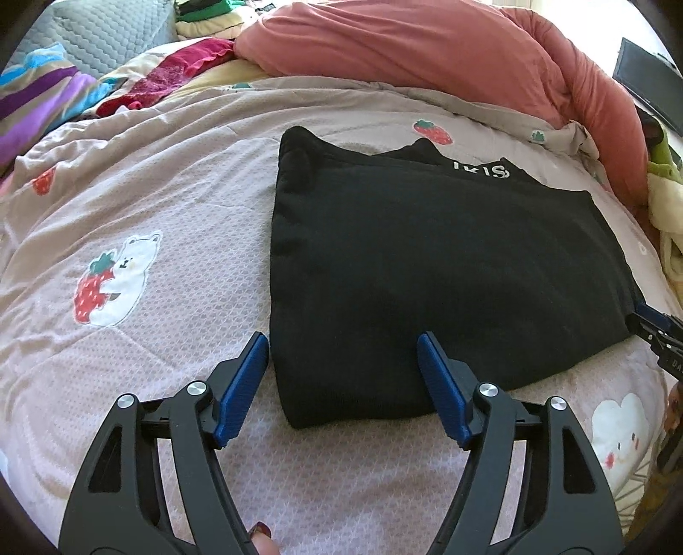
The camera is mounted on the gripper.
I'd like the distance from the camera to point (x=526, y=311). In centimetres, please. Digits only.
13.6
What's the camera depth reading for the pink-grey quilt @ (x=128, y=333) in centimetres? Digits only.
12.4
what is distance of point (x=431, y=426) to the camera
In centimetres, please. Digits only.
10.9
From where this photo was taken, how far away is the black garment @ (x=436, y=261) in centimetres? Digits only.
15.0
